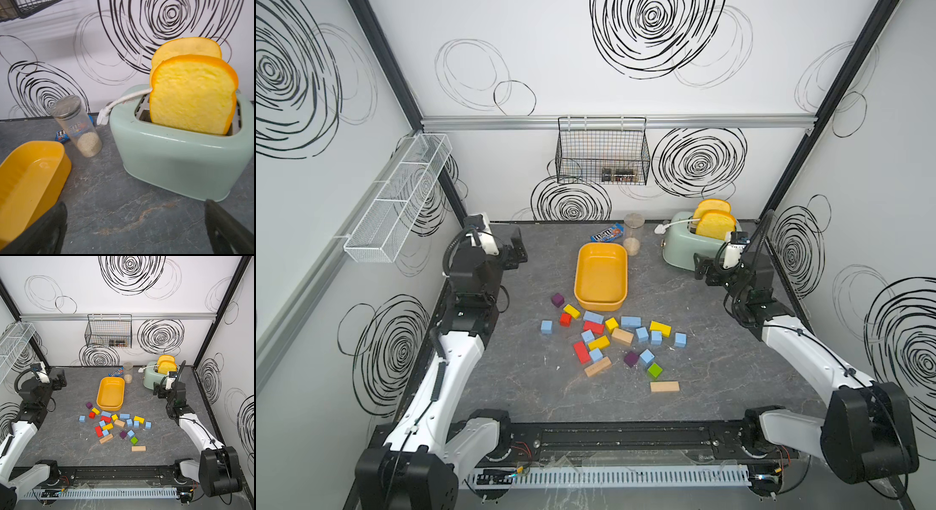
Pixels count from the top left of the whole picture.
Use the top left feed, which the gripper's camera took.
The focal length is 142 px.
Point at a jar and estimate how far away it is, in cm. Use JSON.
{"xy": [79, 129], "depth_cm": 33.0}
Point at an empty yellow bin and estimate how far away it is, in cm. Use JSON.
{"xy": [2, 186], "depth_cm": 34.6}
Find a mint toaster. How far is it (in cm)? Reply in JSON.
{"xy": [178, 162], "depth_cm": 21.5}
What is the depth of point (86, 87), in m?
0.51
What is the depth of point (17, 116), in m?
0.64
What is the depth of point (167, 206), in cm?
28.7
